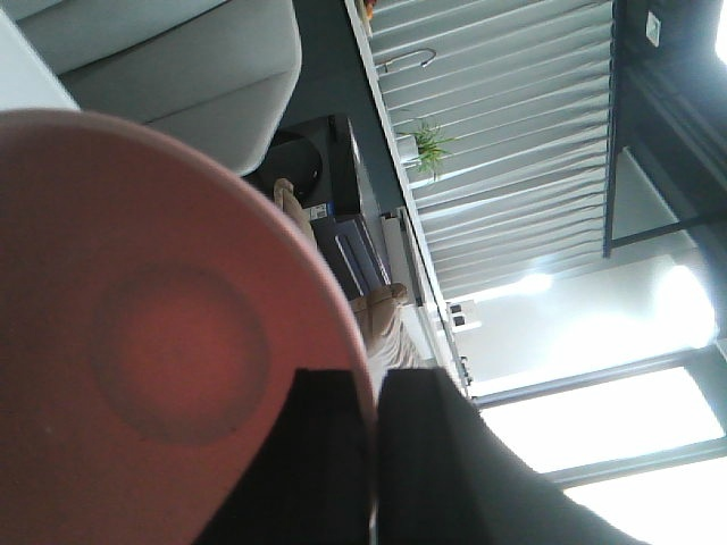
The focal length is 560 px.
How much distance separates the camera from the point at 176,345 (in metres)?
0.175

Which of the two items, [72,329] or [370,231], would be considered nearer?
[72,329]

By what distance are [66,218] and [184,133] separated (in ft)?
2.963

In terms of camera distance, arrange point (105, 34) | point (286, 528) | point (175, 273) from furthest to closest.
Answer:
point (105, 34), point (175, 273), point (286, 528)

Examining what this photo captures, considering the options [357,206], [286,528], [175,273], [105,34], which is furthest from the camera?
[357,206]

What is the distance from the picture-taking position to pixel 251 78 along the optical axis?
39.66 inches

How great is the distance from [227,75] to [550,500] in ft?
3.334

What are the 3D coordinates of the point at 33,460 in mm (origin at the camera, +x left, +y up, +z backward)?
(96, -59, -166)

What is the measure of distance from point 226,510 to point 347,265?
73.18 inches

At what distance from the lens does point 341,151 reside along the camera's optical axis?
2.075 m

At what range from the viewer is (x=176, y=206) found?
149 mm

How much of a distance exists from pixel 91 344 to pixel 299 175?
6.003ft

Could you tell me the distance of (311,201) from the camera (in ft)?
6.163

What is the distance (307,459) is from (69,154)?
0.305 ft

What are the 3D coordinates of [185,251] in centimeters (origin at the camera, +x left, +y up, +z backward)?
(5.1, 0.2, -16.3)

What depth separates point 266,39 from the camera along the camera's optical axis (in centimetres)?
99.3

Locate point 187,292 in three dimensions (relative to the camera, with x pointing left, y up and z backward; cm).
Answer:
(5.2, -1.0, -17.1)

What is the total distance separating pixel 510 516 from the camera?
75 mm

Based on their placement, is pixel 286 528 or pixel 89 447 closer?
pixel 286 528

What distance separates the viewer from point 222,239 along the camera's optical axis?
0.156 meters

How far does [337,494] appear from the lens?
8.2 cm

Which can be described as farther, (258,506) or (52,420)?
(52,420)

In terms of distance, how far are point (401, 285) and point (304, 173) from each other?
1.914 ft
